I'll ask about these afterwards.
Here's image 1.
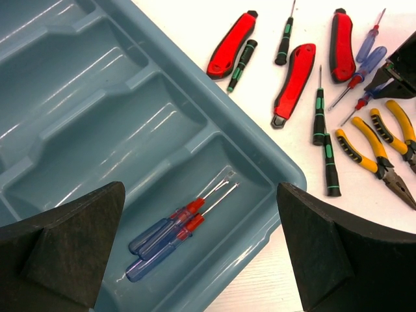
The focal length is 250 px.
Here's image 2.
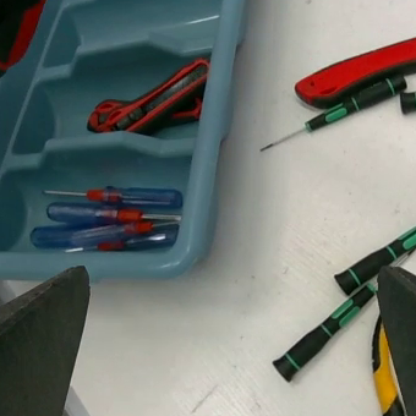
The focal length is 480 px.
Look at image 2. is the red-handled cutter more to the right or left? right
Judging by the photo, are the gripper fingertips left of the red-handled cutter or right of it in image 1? left
